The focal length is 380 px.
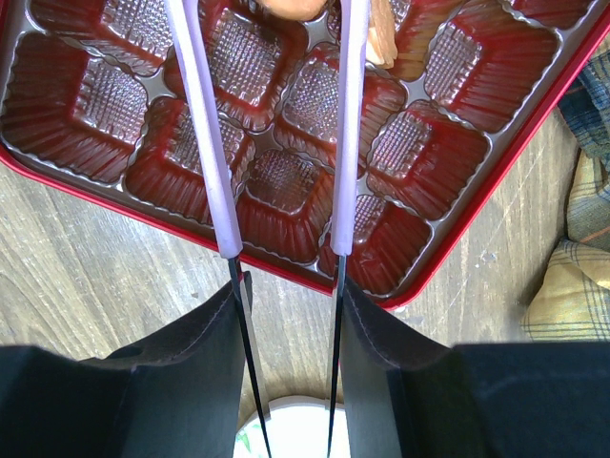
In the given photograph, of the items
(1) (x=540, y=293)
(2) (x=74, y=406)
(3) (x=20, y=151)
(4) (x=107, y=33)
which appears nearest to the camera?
(2) (x=74, y=406)

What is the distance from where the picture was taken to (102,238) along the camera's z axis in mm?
202

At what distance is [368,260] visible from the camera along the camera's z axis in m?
0.203

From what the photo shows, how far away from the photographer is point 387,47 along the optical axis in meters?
0.149

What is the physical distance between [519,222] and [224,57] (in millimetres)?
198

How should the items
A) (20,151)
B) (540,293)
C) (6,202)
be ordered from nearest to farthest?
(20,151) → (6,202) → (540,293)

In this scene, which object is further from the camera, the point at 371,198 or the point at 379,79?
the point at 371,198

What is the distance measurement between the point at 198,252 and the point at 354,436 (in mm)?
146

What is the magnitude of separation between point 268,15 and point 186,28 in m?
0.078

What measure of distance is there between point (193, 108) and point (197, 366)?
0.066 m

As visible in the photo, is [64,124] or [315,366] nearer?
[64,124]

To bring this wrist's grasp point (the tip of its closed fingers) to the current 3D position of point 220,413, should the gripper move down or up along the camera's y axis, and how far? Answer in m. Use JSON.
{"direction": "down", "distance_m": 0.027}

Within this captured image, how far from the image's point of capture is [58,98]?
0.514 ft

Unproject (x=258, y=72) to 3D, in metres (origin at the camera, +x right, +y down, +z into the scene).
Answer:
(-0.023, -0.074, 0.174)

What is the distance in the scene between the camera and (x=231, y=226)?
0.357ft

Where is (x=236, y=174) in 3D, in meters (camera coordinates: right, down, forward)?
(-0.036, -0.029, 0.189)

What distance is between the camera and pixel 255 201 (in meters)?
0.197

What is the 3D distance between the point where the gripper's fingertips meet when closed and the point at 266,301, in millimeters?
88

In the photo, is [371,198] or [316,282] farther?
[371,198]

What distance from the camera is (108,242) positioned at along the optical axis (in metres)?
0.203

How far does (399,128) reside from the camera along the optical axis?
0.194 meters

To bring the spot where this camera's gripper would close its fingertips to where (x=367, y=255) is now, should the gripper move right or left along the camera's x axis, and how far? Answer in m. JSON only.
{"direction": "right", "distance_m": 0.039}

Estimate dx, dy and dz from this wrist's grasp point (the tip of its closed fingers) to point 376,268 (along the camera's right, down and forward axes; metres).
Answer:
(0.041, 0.000, 0.045)

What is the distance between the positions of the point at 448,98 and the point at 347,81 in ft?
0.345

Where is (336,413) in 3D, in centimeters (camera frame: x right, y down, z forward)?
(2.1, 13.2, 26.9)

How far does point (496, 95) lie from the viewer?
0.532 ft
